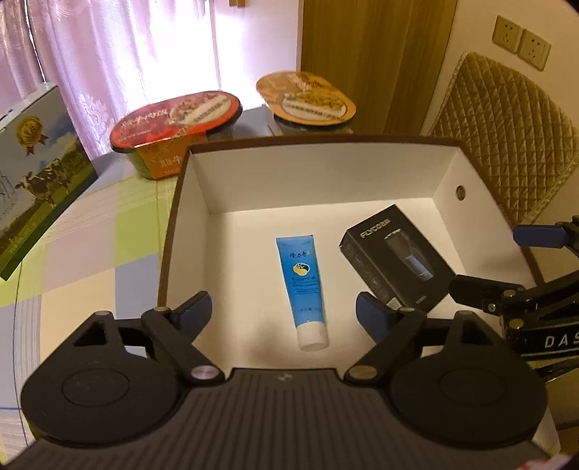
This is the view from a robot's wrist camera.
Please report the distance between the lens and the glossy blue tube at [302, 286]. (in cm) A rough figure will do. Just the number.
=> 28
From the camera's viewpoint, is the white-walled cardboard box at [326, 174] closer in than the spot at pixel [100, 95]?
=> Yes
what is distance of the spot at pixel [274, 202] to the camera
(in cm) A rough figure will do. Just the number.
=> 35
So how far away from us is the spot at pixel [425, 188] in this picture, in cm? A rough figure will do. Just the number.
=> 36
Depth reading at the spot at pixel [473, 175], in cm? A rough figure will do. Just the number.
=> 27
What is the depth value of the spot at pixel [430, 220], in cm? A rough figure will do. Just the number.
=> 35
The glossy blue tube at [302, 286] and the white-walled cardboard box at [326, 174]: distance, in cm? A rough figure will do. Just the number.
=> 13
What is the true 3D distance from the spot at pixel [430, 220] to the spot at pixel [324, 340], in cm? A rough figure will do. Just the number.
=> 24
